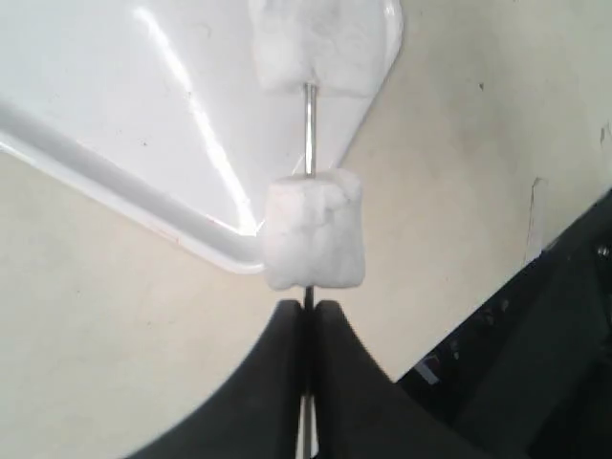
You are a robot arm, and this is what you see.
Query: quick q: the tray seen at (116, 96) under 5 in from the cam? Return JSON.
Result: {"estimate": false}
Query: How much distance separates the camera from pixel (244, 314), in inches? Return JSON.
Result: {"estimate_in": 10.7}
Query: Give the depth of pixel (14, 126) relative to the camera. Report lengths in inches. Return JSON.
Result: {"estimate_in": 8.2}
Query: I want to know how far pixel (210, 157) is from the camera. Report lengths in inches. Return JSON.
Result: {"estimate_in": 10.0}
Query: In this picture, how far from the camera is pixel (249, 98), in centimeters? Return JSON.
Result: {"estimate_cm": 26.1}
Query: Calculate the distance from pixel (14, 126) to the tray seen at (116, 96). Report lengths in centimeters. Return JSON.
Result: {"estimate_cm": 4.5}
